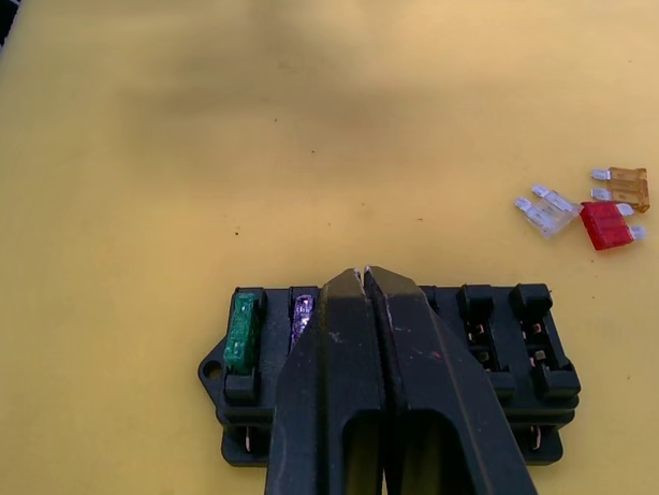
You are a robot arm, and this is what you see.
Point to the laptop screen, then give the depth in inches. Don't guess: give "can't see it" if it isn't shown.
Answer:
can't see it
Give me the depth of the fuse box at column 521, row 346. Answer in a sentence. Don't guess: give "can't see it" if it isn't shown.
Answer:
The fuse box at column 521, row 346 sits about 5.0 inches away.
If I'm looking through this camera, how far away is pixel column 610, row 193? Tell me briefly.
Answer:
6.8 inches or so.
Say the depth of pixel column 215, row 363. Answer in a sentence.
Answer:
It's 5.2 inches away.
